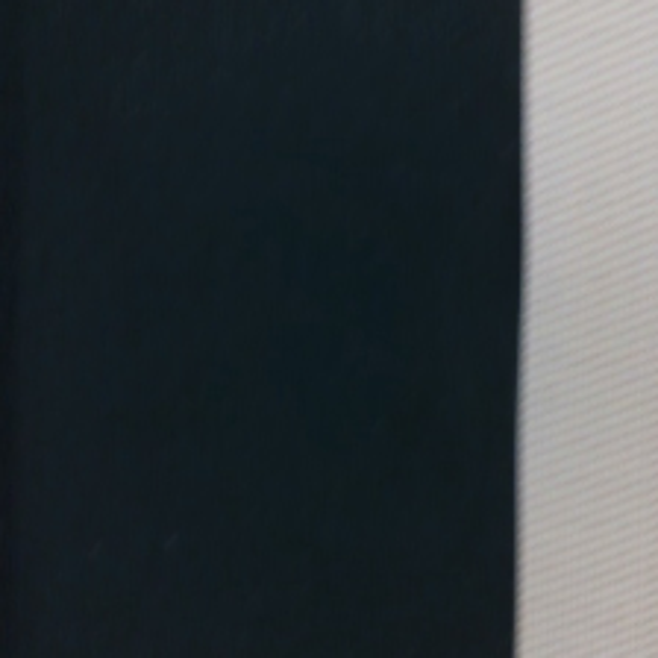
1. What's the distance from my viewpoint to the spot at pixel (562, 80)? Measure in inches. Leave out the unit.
8.2
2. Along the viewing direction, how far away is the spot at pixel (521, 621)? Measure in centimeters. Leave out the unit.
21.4
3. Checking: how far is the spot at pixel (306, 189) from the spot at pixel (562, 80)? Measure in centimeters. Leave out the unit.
7.6
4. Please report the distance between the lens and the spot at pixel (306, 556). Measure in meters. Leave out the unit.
0.217
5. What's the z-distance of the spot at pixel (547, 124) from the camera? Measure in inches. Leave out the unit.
8.2
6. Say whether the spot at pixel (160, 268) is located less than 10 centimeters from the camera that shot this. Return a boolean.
False
